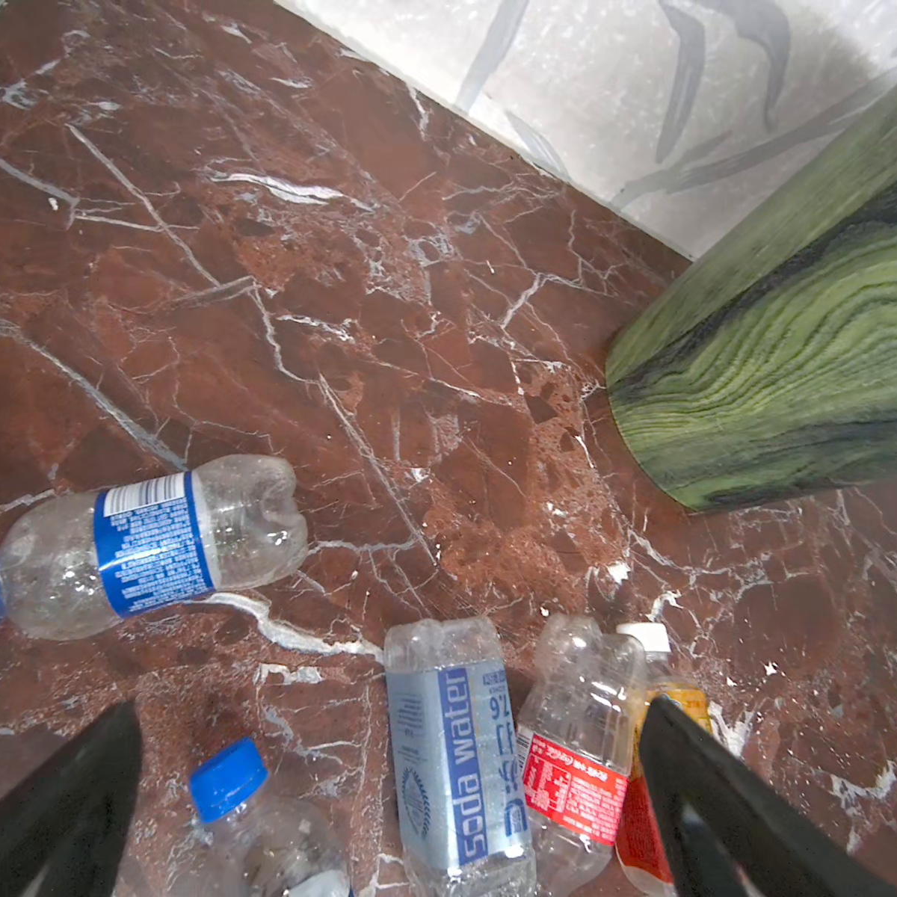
**Question:** If this photo were rotated 180 degrees, which side would the blue-capped bottle seen at (105, 555) be on, left or right?
**Answer:** right

**Question:** If I exchange the positions of the red label seen at (574, 789) and the blue-capped bottle seen at (105, 555), which way does the red label seen at (574, 789) travel in this photo, right or left?
**Answer:** left

**Question:** Should a stitched panorama frame go on the left or right edge to reveal more space on the side of the gripper opposite the red label seen at (574, 789)?
**Answer:** left

**Question:** If the items were numbered upward starting from the bottom of the picture, which of the red label seen at (574, 789) or the blue-capped bottle seen at (105, 555) gets the larger number?
**Answer:** the blue-capped bottle

